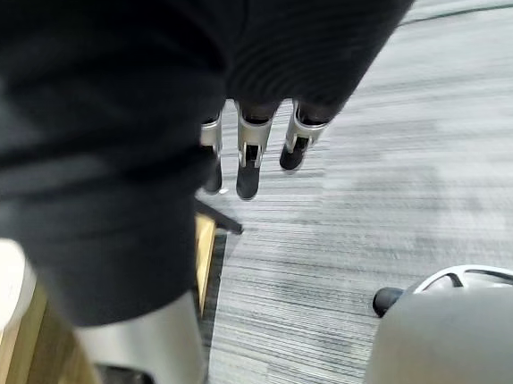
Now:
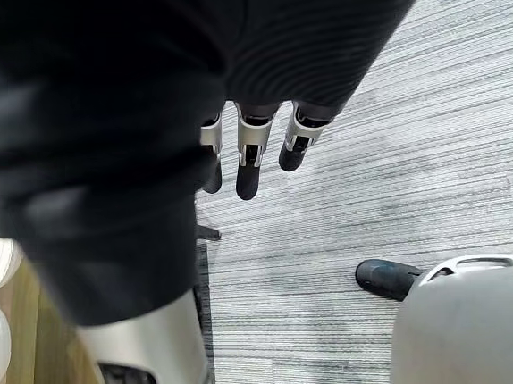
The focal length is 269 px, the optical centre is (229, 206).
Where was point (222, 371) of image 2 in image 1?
[217, 364]
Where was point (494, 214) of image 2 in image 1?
out of view
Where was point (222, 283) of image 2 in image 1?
[233, 277]
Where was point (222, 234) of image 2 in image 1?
[245, 229]
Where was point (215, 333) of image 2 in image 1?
[217, 325]
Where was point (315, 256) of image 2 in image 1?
[334, 272]
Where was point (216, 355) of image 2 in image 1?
[214, 347]
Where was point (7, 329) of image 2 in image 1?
hidden
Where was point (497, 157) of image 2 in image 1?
out of view
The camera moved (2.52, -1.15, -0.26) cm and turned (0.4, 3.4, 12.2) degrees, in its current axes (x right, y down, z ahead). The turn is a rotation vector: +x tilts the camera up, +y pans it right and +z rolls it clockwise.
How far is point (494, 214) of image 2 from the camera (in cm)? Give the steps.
Same point in image 1: out of view, so can't triangulate
Estimated depth ~ 42.7 cm
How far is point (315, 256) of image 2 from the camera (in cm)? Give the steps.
Same point in image 1: (334, 272)
Lens distortion: small
With the camera's turn undone = (334, 272) rotated by (-0.4, -3.4, -12.2) degrees = (328, 251)
Shift in x = 328 - 315 = 13 px
Pixels from centre = 328 - 229 = 99 px
Depth = (focal length * move right - pixels from centre * move ahead) / shift = (269 * 2.52 - 99 * (-0.26)) / 13 = (677.88 - (-25.74)) / 13 = 703.62 / 13 = 54.1 cm
